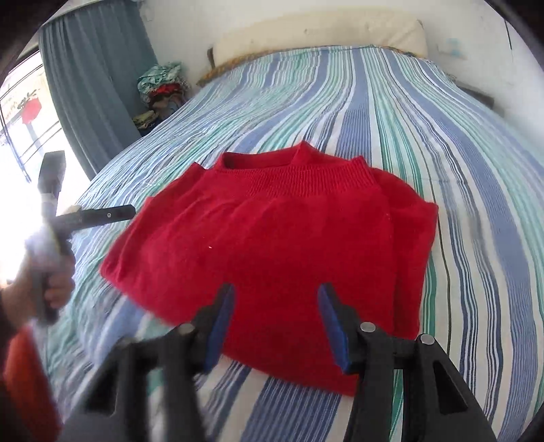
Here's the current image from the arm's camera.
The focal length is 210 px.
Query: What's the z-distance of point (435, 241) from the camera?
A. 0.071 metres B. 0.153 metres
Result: B. 0.153 metres
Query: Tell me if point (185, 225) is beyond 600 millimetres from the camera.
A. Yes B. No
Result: B. No
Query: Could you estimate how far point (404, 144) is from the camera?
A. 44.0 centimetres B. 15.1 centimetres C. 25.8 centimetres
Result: C. 25.8 centimetres
